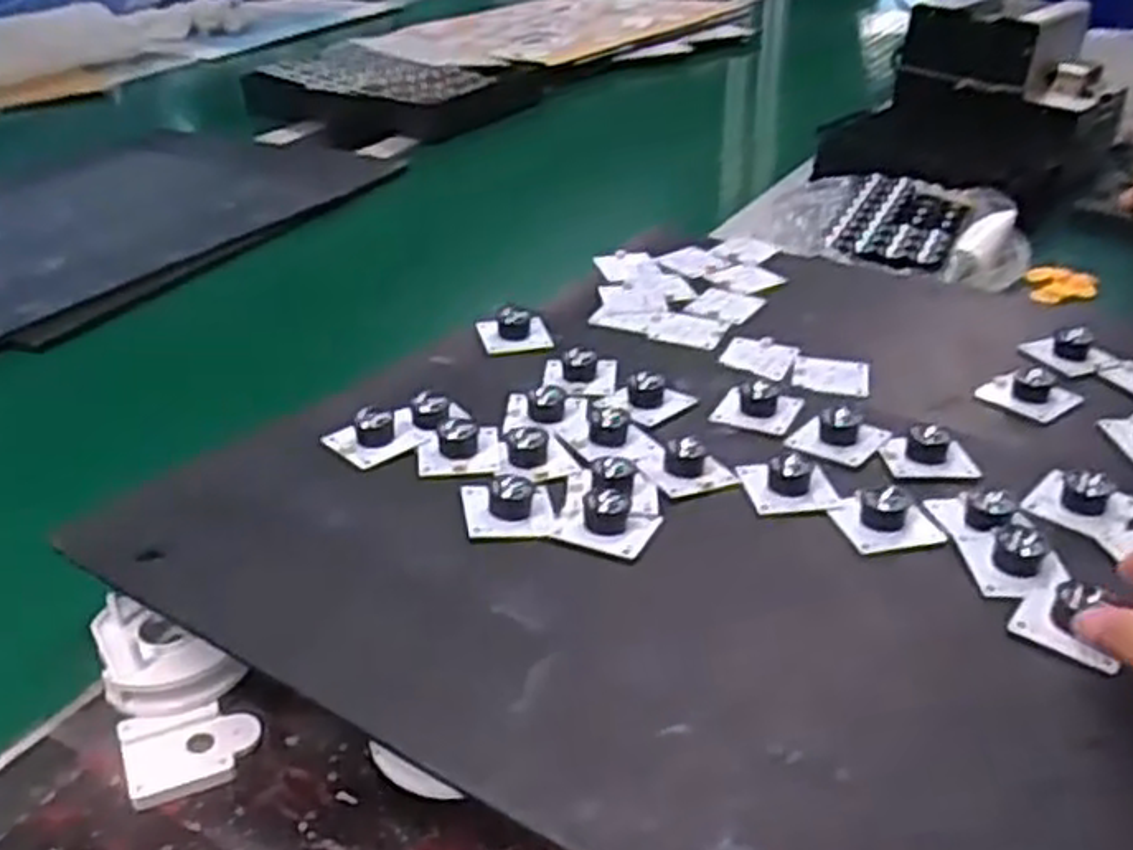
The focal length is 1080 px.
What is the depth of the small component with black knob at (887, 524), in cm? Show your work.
Edge pixels: (827, 513), (947, 540)
Real span ≈ 5.7 cm
Span in pixels = √((947 - 827)² + (540 - 513)²) = 123 px
Distance = focal length × real span / span in pixels = 1080 × 5.7 / 123 = 50.0 cm
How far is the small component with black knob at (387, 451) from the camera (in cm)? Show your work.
Edge pixels: (337, 455), (410, 410)
Real span ≈ 4.5 cm
Span in pixels = √((410 - 337)² + (455 - 410)²) = 86 px
Distance = focal length × real span / span in pixels = 1080 × 4.5 / 86 = 56.5 cm
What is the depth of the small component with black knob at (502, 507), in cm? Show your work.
Edge pixels: (462, 509), (555, 509)
Real span ≈ 4.4 cm
Span in pixels = 555 - 462 = 93 px
Distance = focal length × real span / span in pixels = 1080 × 4.4 / 93 = 51.1 cm
